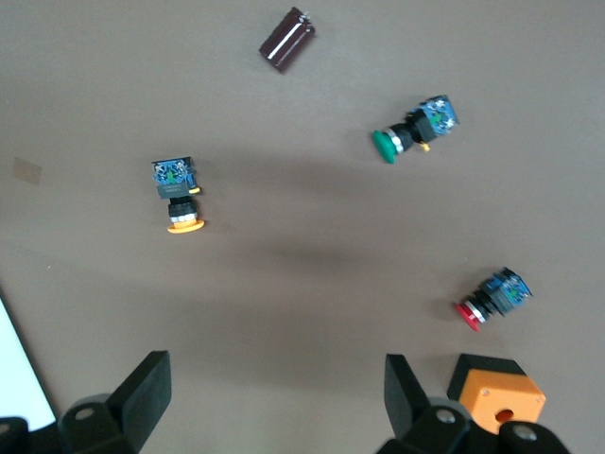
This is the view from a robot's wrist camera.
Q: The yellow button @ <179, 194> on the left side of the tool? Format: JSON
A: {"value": true}
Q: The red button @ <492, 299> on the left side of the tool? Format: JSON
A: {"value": false}
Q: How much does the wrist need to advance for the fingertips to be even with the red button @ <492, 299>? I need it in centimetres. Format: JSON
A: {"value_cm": 24.6}
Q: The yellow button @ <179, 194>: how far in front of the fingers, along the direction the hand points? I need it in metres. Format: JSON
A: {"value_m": 0.228}
